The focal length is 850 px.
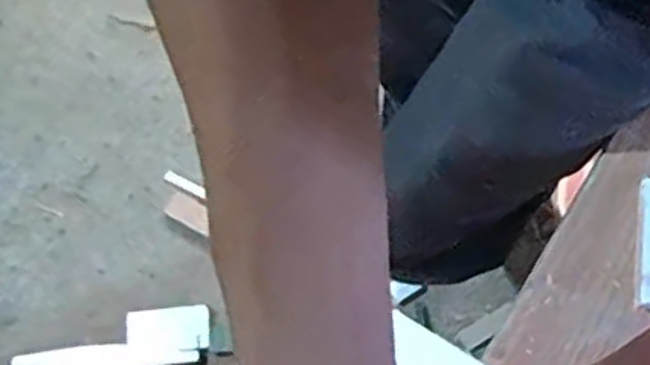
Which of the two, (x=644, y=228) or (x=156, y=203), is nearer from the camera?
(x=644, y=228)

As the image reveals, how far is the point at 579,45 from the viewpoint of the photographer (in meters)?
0.483

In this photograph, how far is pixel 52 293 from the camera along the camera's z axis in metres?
1.270

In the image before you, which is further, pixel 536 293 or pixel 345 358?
pixel 536 293

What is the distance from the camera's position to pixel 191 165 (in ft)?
4.323

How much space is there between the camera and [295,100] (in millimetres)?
253

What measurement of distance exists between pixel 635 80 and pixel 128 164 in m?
0.969

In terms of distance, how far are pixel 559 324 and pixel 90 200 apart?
37.16 inches

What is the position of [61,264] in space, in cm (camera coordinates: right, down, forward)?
(-38.5, 12.2, 128.5)

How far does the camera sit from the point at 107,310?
127.0 cm

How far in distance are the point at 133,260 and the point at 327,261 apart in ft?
3.527

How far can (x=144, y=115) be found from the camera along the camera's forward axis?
4.429 ft

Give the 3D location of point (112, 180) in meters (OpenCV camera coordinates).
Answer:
(-0.320, -0.002, 1.321)

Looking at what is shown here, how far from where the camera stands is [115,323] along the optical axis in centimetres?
125.5

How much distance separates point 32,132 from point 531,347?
40.37 inches

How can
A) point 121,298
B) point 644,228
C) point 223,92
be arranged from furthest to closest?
1. point 121,298
2. point 644,228
3. point 223,92

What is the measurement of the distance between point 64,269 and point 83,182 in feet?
0.442

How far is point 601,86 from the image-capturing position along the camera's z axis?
0.494 metres

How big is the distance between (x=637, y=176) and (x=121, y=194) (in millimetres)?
935

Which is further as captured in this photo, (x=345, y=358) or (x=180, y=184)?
(x=180, y=184)

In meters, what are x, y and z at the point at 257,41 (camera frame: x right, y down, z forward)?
(-0.019, -0.041, 0.250)

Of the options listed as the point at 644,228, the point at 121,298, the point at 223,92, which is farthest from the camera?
the point at 121,298

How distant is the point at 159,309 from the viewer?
4.070 feet
